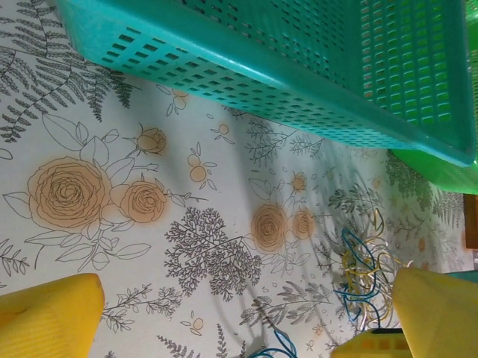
Q: Which horizontal direction must the green plastic basket at (449,177) itself travel to be centred in the picture?
1) right
2) left
A: 2) left
Q: Can you confirm whether the teal basket at (355,72) is to the right of the gripper?
1) Yes
2) No
A: 1) Yes
Q: Up or down in the image: which way must the green plastic basket at (449,177) move to reach the teal basket at (355,72)?
1) up
2) down
A: 1) up
